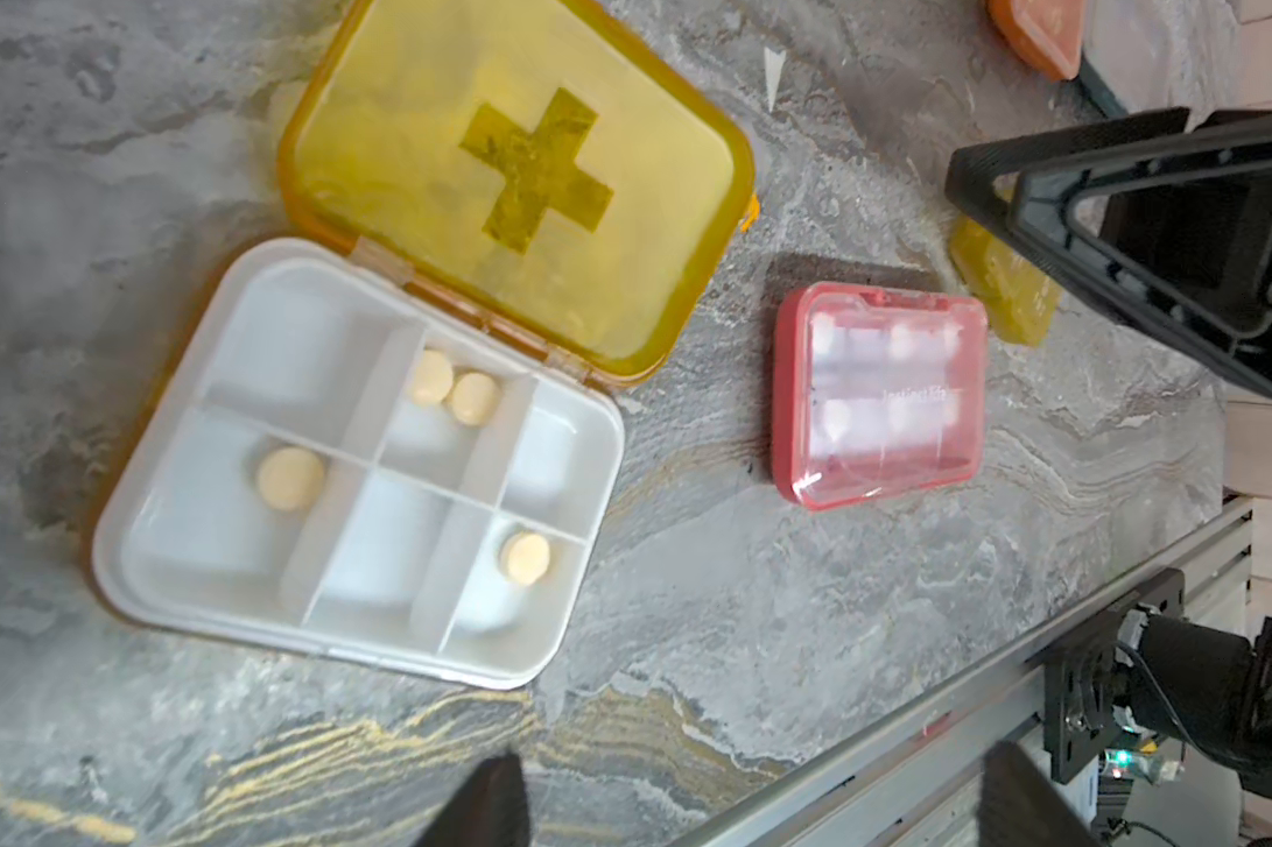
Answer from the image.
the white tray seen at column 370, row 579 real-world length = 3.6 inches
